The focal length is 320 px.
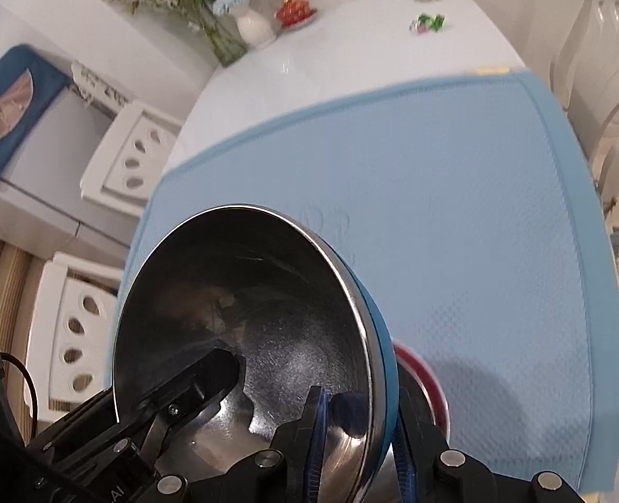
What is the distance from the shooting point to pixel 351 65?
0.495 meters

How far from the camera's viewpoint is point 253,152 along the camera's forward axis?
480 millimetres

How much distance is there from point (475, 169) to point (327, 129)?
20.7 cm

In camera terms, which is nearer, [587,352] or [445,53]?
[587,352]

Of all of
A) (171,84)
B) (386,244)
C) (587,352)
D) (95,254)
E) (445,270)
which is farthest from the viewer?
(95,254)

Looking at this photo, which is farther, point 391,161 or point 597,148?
point 597,148

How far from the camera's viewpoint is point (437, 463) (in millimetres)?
60

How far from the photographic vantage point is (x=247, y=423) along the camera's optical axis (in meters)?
0.141

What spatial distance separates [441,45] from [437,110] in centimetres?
19.4

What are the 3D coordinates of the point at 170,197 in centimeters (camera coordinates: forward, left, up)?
(57.4, 26.5, 11.2)

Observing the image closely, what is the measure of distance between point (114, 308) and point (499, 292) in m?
0.629

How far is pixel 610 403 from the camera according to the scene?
137 millimetres

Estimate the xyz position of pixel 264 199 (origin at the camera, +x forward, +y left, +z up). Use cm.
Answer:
(41.1, 5.8, 6.8)

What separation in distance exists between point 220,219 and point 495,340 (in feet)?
0.687

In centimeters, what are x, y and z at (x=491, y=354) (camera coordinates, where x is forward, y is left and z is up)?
(20.5, -13.6, -7.3)

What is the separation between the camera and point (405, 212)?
0.979 feet

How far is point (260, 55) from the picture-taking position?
75.9cm

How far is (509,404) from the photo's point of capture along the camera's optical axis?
0.181m

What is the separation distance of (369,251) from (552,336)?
7.04 inches

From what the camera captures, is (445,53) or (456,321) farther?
(445,53)

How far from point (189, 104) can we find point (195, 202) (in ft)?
1.856

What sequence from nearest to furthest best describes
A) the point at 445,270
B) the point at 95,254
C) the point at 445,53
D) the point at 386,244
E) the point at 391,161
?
1. the point at 445,270
2. the point at 386,244
3. the point at 391,161
4. the point at 445,53
5. the point at 95,254

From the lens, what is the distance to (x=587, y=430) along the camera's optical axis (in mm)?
138
